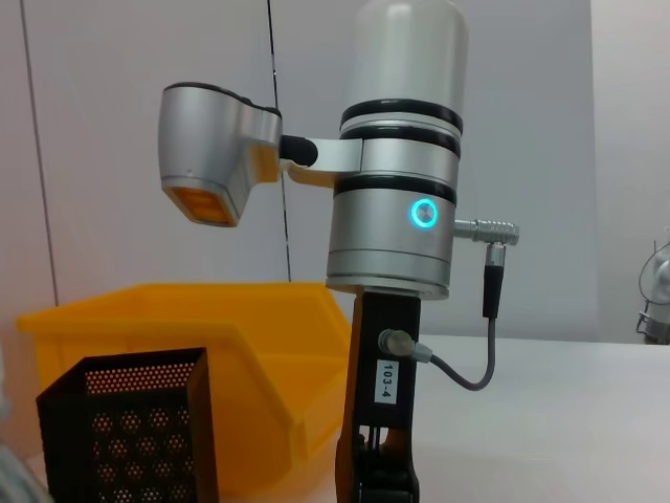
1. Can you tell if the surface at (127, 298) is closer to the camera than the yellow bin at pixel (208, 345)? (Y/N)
N
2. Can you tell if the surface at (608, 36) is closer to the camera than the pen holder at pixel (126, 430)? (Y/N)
N
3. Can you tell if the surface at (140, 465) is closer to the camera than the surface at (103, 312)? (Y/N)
Y
